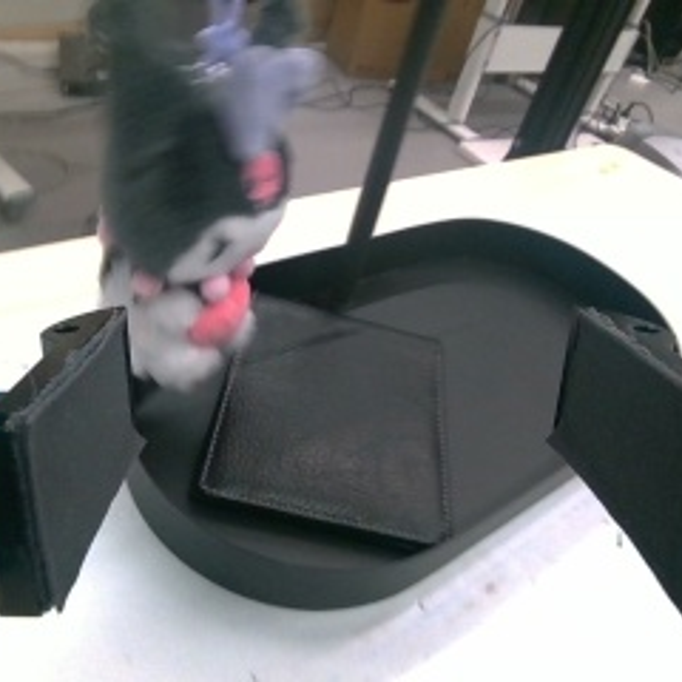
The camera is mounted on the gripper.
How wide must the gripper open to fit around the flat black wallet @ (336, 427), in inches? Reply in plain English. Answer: To grasp the flat black wallet @ (336, 427), the gripper must open about 3.5 in.
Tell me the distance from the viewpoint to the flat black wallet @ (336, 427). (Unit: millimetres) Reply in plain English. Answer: The flat black wallet @ (336, 427) has a depth from the camera of 250 mm.
